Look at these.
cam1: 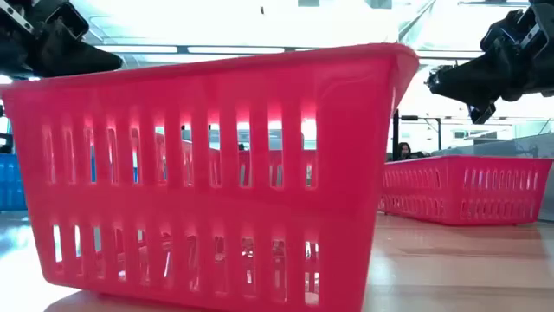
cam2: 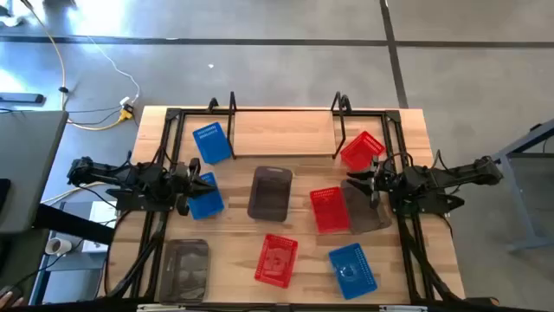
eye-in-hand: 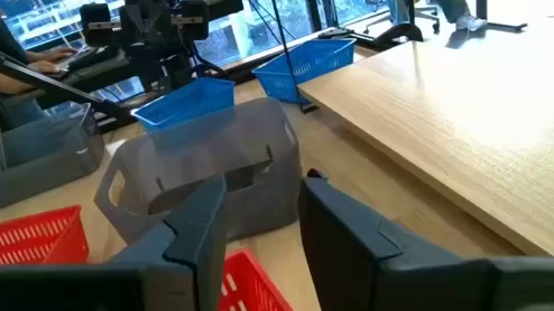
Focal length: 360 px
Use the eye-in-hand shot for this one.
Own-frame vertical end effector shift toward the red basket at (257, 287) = down
